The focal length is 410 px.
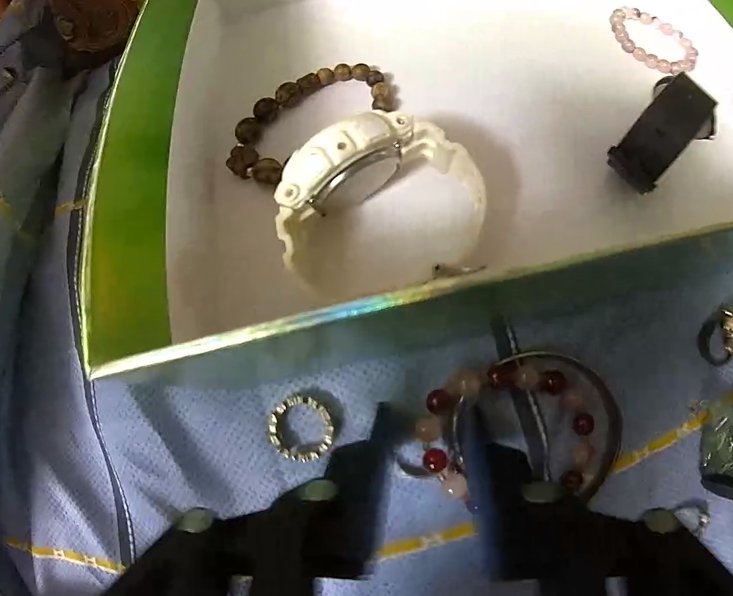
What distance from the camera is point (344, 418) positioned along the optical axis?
0.428ft

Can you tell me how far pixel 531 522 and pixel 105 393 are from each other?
0.548 feet

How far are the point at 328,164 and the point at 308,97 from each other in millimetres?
75

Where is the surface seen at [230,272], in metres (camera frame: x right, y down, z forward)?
(-0.053, -0.010, 0.150)

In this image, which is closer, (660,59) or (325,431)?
(325,431)

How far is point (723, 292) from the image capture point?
12.1 centimetres

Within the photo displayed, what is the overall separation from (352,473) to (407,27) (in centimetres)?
20.8

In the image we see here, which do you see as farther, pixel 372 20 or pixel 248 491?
pixel 372 20

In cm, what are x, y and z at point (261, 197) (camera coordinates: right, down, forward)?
(-4.4, -4.1, 15.9)

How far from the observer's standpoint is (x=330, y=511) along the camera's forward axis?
7.3cm

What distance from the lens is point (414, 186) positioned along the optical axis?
15.2 cm

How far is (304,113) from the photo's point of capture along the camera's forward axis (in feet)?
0.556

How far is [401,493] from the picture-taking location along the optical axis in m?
0.122

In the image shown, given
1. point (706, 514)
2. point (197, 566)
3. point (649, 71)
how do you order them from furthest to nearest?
point (649, 71) → point (706, 514) → point (197, 566)

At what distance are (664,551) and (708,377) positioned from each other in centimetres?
10.6

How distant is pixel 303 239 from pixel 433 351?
2.39 inches

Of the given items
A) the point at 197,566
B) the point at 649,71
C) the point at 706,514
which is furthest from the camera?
the point at 649,71

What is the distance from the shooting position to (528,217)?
0.144 meters

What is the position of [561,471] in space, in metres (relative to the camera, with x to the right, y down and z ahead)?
(0.064, 0.058, 0.114)

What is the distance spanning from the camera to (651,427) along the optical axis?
0.369ft

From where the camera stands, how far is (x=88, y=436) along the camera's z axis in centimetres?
14.2

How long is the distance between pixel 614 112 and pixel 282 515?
0.206 metres

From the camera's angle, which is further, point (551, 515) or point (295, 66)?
point (295, 66)
